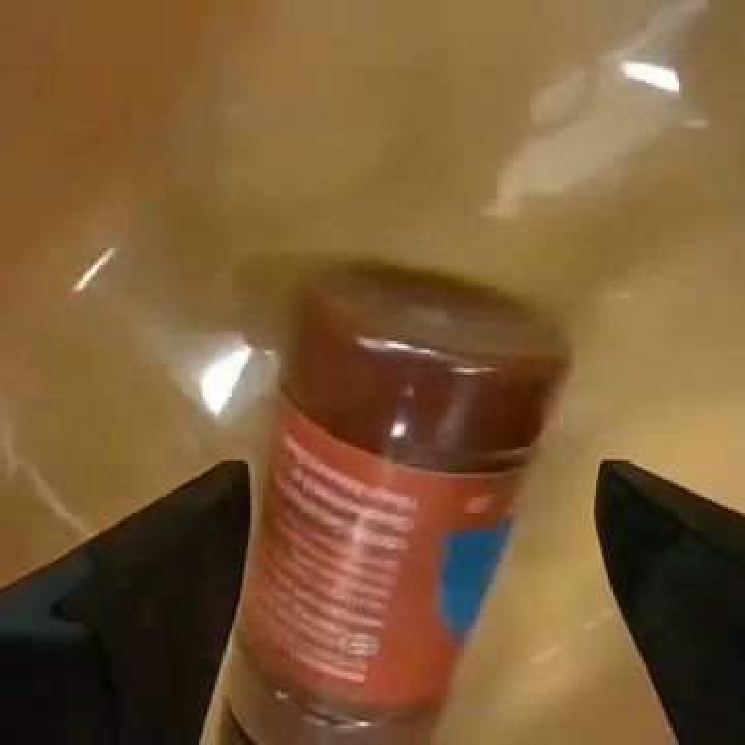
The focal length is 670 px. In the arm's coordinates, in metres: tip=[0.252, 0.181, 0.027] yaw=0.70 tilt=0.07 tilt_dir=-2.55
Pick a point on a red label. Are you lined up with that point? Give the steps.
Red label: at (385, 518)
Spot straight below the gripper: (430, 495)
Gap right in the picture ~ -0.007 m
Gap up in the picture ~ 0.004 m
Picture right, in the arm's axes = (cos(yaw), sin(yaw)) = (cos(0.70), sin(0.70)) = (0.765, 0.644)
Picture up, in the arm's axes = (-sin(yaw), cos(yaw)) = (-0.644, 0.765)
Move = gap right * picture right + gap up * picture up = -0.007 * (0.765, 0.644) + 0.004 * (-0.644, 0.765) = (-0.008, -0.001) m
New position = tip + move = (0.252, 0.181) + (-0.008, -0.001) = (0.244, 0.180) m
Distance to move = sqrt((-0.008)**2 + (-0.001)**2) = 0.008 m
Lined up (within 0.02 m)? 0.008 < 0.02, so yes
